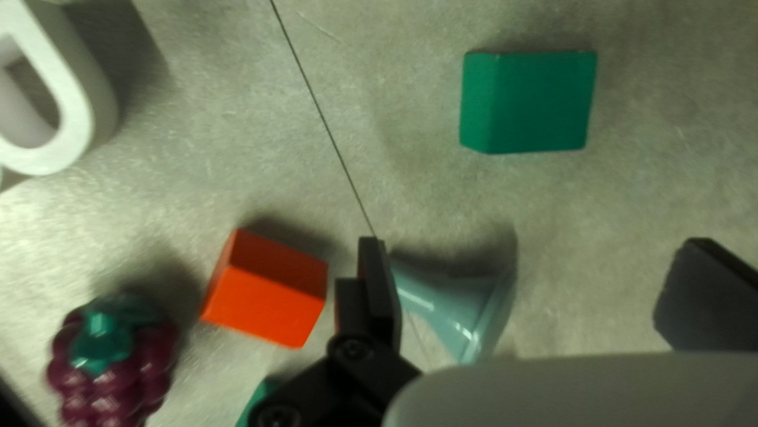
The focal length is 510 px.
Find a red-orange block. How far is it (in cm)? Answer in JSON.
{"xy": [266, 297], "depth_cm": 18.8}
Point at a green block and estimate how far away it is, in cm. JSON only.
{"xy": [527, 89], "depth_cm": 18.7}
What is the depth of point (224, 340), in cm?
23.0
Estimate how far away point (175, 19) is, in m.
0.19
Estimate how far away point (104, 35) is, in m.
0.18
